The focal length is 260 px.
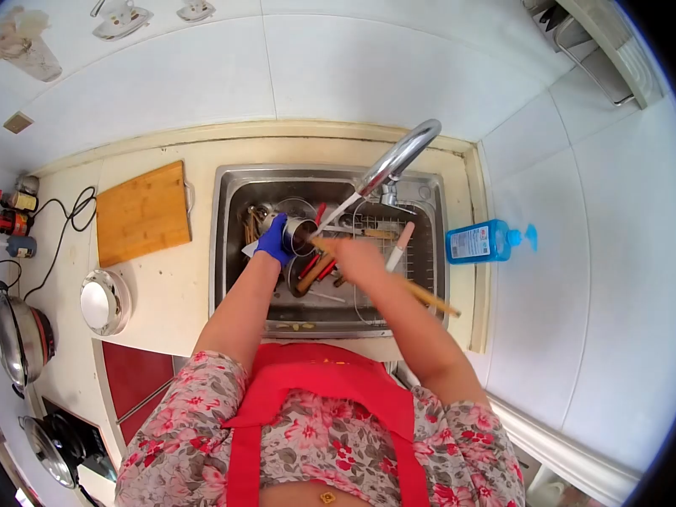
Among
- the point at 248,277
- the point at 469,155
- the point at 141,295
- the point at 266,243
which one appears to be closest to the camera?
the point at 248,277

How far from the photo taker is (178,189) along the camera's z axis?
565 mm

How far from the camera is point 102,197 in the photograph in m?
0.527

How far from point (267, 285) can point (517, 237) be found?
51.6 cm

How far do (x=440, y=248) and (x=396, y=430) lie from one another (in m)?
0.545

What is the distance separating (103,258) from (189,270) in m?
0.306

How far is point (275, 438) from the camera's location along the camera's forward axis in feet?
0.603

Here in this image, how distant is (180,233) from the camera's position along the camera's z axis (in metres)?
0.565

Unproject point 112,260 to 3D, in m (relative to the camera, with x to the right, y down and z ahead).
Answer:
(-0.631, 0.017, 0.529)

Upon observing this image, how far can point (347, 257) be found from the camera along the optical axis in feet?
1.421

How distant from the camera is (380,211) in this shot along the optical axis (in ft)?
2.398

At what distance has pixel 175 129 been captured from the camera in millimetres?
546

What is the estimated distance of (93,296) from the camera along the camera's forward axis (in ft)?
1.419

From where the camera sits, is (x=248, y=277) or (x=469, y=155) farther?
(x=469, y=155)

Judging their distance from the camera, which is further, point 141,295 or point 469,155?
point 469,155

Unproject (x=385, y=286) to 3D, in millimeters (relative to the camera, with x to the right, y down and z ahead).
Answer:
(73, 50, 394)

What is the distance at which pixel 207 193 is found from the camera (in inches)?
23.00

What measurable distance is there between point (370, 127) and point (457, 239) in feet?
1.187

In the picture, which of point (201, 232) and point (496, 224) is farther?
point (201, 232)

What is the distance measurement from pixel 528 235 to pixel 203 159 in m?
0.794

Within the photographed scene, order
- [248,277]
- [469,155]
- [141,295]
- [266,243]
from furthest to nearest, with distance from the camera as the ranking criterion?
[469,155], [141,295], [266,243], [248,277]

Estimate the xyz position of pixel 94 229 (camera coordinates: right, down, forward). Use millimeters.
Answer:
(-721, -76, 519)

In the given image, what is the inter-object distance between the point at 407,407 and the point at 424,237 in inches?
20.56
